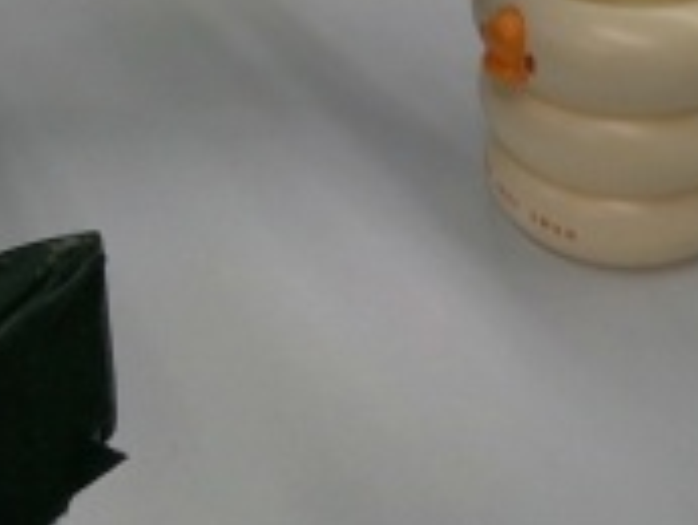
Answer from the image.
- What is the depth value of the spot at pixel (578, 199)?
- 274mm.
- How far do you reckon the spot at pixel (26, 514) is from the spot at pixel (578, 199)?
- 225mm.
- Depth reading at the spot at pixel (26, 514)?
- 77mm.
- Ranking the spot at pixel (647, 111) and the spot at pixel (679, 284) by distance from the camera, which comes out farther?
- The spot at pixel (679, 284).
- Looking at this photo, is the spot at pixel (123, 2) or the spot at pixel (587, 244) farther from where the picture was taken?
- The spot at pixel (123, 2).
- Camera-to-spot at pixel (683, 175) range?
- 256mm.
